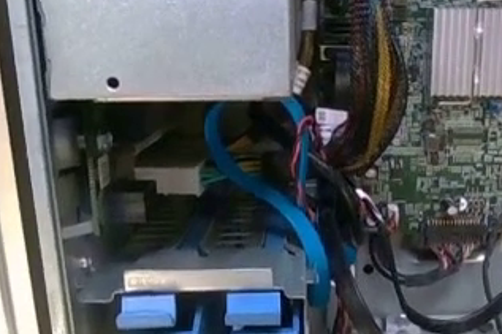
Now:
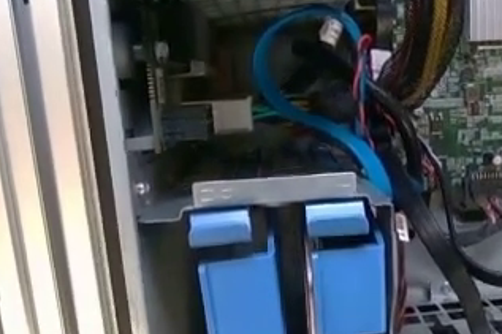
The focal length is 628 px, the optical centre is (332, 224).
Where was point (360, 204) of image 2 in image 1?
[276, 295]
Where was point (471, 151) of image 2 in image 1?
[429, 198]
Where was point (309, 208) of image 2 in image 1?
[230, 296]
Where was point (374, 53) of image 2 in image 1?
[330, 113]
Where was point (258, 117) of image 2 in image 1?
[208, 182]
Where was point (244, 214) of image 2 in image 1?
[171, 299]
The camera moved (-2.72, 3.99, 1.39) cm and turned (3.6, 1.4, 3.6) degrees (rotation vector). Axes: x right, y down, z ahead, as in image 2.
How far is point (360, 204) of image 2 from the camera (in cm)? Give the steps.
In image 1: (276, 295)
Lens distortion: small
With the camera's turn undone = (276, 295) rotated by (-3.6, -1.4, -3.6) degrees = (266, 339)
Parallax in y = 339 - 204 = 135 px
Pixels from centre = 339 - 224 = 115 px
Depth = (focal length * move down - pixels from centre * move ahead) / parallax = (628 * 3.99 - 115 * 1.39) / 135 = (2505.72 - 159.85) / 135 = 2345.87 / 135 = 17.4 cm
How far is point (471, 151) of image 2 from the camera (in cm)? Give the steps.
In image 1: (429, 198)
Lens distortion: small
With the camera's turn undone = (429, 198) rotated by (-3.6, -1.4, -3.6) degrees = (413, 232)
Parallax in y = 232 - 151 = 81 px
Pixels from centre = 232 - 224 = 8 px
Depth = (focal length * move down - pixels from centre * move ahead) / parallax = (628 * 3.99 - 8 * 1.39) / 81 = (2505.72 - 11.12) / 81 = 2494.6 / 81 = 30.8 cm
